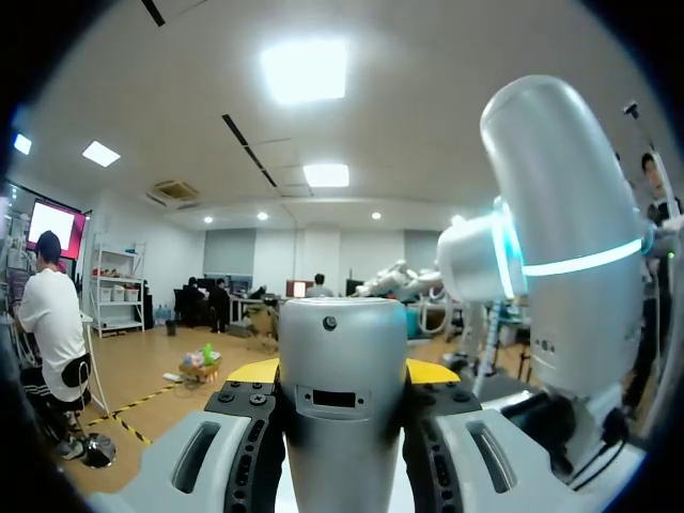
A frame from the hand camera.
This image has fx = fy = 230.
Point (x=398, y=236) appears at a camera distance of 4.96 metres.
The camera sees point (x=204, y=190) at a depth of 3.16 metres.
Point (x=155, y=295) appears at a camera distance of 3.51 metres.
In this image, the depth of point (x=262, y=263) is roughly 4.92 metres.
